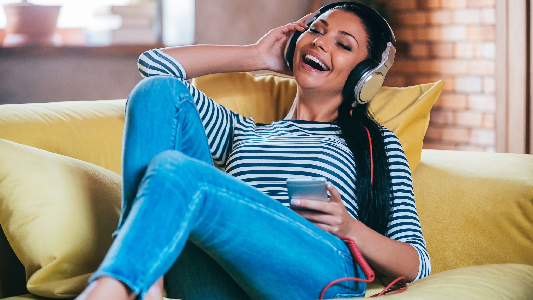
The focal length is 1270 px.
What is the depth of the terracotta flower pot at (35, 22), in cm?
338.1
